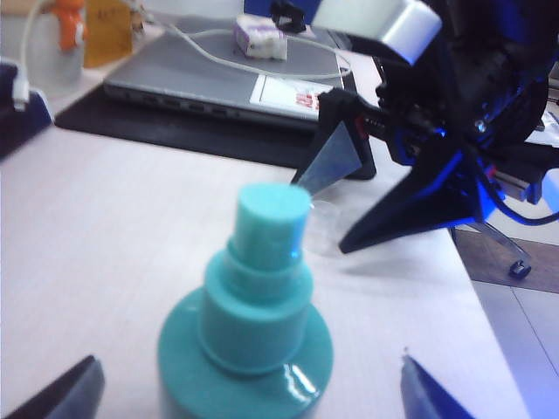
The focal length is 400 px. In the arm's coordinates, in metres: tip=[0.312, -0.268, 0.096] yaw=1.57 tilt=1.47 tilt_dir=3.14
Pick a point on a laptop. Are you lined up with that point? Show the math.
Laptop: pixel (168, 74)
Spot straight below the gripper: (248, 369)
Error right in the image ≈ -0.105 m
Error up in the image ≈ 0.322 m
Image right, in the arm's axes = (cos(yaw), sin(yaw)) = (cos(1.57), sin(1.57)) = (0.001, 1.000)
Image up, in the arm's axes = (-sin(yaw), cos(yaw)) = (-1.000, 0.001)
Move = error right * image right + error up * image up = -0.105 * (0.001, 1.000) + 0.322 * (-1.000, 0.001) = (-0.322, -0.105) m
Target = tip + move = (0.312, -0.268) + (-0.322, -0.105) = (-0.010, -0.373) m
Length of the move = sqrt((-0.322)^2 + (-0.105)^2) = 0.339 m
Lined up (within 0.02 m)? 0.339 >= 0.02, so no
